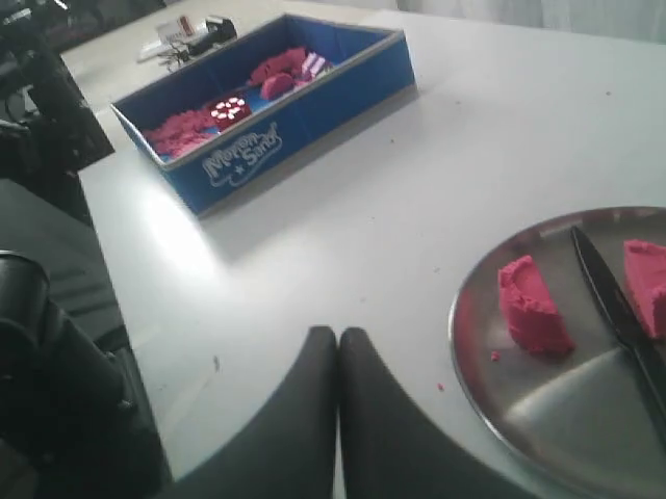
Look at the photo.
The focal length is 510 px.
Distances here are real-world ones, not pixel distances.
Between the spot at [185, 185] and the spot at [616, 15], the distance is 60.9 centimetres.
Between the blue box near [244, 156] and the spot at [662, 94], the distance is 48.2 centimetres.
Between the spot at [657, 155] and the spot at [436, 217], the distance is 20.6 centimetres.
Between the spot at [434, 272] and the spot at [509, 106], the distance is 28.6 centimetres.
